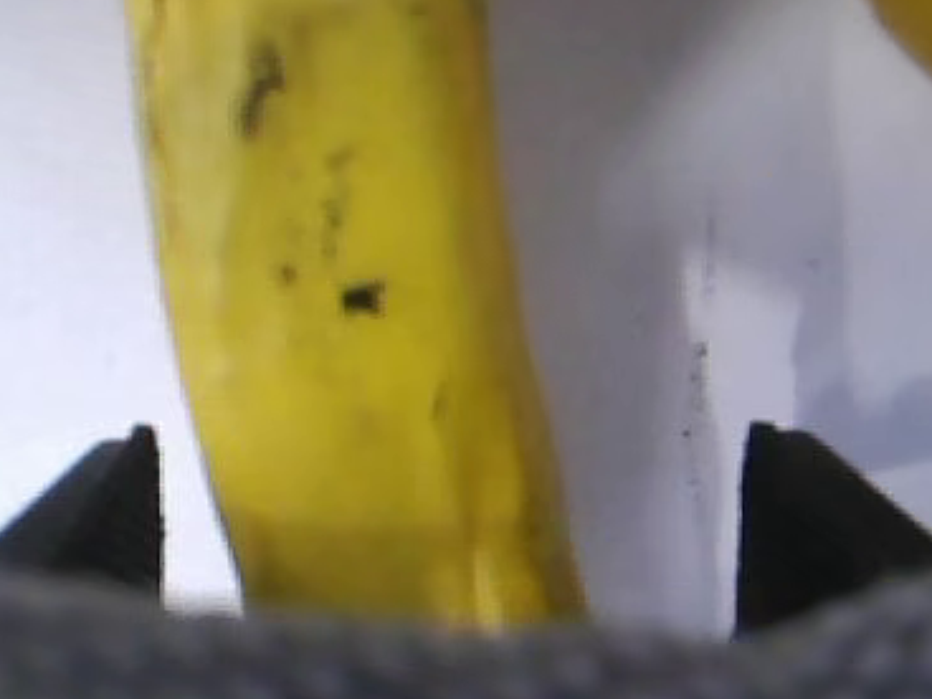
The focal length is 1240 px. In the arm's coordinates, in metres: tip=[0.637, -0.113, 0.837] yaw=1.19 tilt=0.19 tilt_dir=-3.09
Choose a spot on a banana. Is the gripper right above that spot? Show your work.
Banana: at (325, 198)
Spot straight below the gripper: (442, 512)
Error right in the picture ≈ -0.009 m
Error up in the picture ≈ 0.034 m
Picture right, in the arm's axes = (cos(yaw), sin(yaw)) = (cos(1.19), sin(1.19)) = (0.372, 0.928)
Picture up, in the arm's axes = (-sin(yaw), cos(yaw)) = (-0.928, 0.372)
Move = error right × picture right + error up × picture up = -0.009 × (0.372, 0.928) + 0.034 × (-0.928, 0.372) = (-0.035, 0.004) m
Goal = tip + move = (0.637, -0.113) + (-0.035, 0.004) = (0.602, -0.109) m
Distance to move = √((-0.035)² + 0.004²) = 0.035 m
Lined up (within 0.02 m)? 0.035 ≥ 0.02, so no
